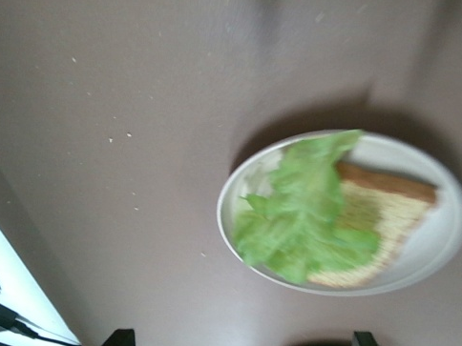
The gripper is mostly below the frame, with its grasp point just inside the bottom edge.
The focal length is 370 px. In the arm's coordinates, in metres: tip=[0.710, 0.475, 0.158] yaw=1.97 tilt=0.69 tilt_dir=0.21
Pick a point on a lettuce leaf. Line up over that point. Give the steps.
Lettuce leaf: at (287, 233)
Spot straight below the gripper: (284, 154)
Error right in the picture ≈ 0.005 m
Error up in the picture ≈ -0.066 m
Picture right, in the arm's axes = (cos(yaw), sin(yaw)) = (cos(1.97), sin(1.97)) = (-0.389, 0.921)
Picture up, in the arm's axes = (-sin(yaw), cos(yaw)) = (-0.921, -0.389)
Move = error right × picture right + error up × picture up = 0.005 × (-0.389, 0.921) + (-0.066) × (-0.921, -0.389) = (0.059, 0.030) m
Target = tip + move = (0.710, 0.475) + (0.059, 0.030) = (0.769, 0.505) m
Length of the move = √(0.059² + 0.030²) = 0.066 m
Lined up already (within 0.02 m)? 0.066 ≥ 0.02, so no
